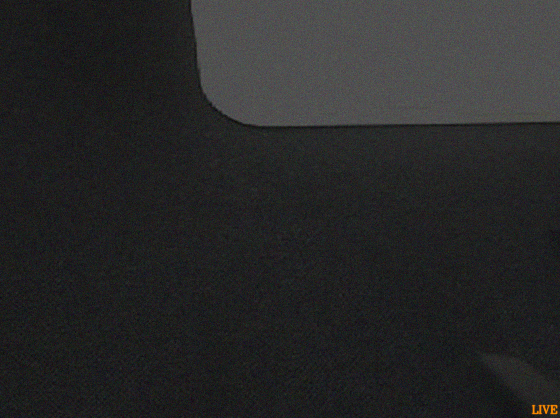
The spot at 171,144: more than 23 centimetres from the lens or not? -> Yes
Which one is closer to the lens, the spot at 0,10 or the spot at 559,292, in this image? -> The spot at 559,292
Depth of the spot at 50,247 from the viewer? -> 41.1 centimetres
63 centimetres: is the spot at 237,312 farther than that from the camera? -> No
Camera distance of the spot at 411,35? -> 42.4 centimetres
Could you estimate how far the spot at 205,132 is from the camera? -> 46.7 centimetres
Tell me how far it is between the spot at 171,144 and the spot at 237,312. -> 10.0 centimetres
